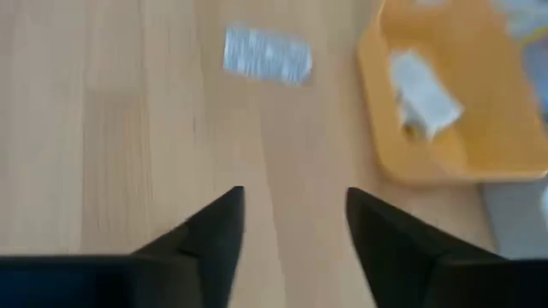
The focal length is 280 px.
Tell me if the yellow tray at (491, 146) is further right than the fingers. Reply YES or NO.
YES.
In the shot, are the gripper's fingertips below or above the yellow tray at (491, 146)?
Below.
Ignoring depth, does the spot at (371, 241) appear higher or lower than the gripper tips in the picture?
Lower.
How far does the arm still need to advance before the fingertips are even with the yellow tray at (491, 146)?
About 18.4 centimeters.
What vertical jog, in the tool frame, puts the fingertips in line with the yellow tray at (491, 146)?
4.3 centimeters down.
